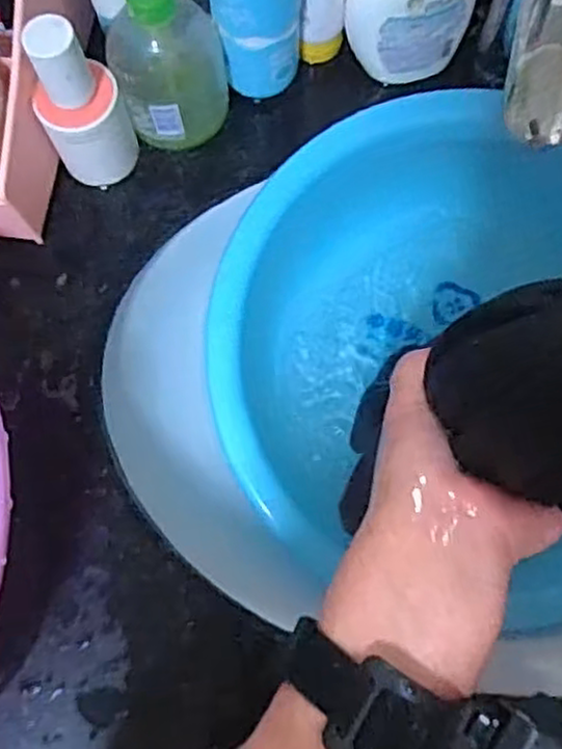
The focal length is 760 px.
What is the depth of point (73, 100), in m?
0.432
